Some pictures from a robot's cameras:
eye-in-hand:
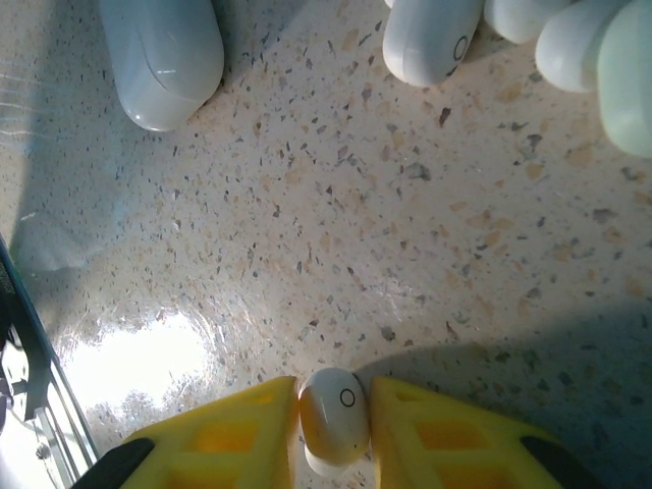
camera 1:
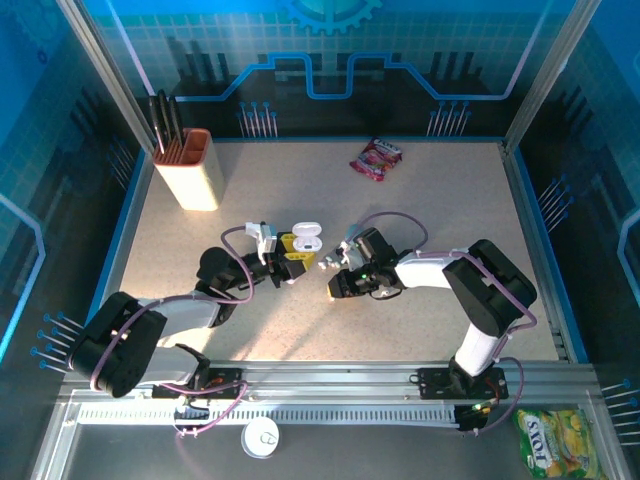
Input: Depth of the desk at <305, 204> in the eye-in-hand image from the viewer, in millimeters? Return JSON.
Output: {"estimate_mm": 105}
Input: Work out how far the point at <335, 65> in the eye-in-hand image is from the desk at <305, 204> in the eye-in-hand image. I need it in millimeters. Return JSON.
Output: {"estimate_mm": 35}
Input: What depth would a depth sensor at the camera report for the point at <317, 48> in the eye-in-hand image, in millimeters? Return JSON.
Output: {"estimate_mm": 98}
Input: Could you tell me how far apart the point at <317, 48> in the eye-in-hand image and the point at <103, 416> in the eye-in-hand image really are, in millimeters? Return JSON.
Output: {"estimate_mm": 223}
